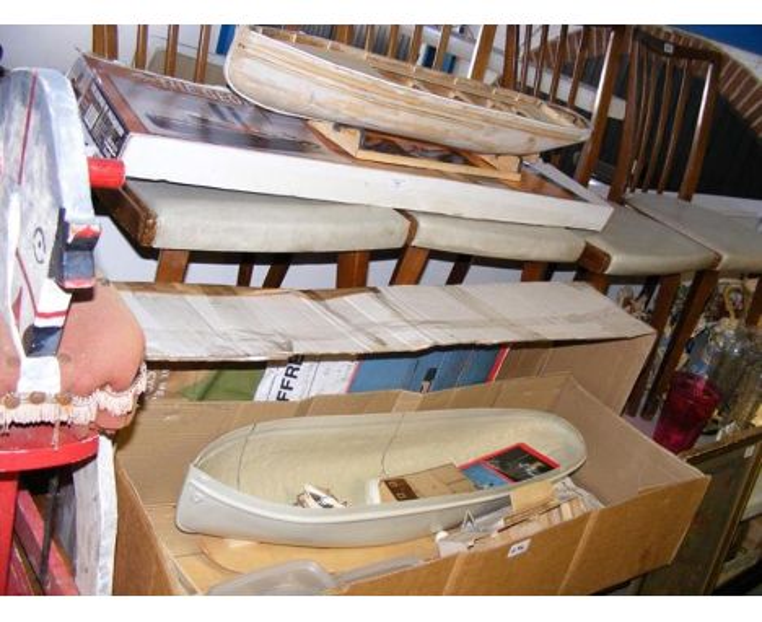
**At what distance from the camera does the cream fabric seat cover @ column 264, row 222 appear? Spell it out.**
seven feet

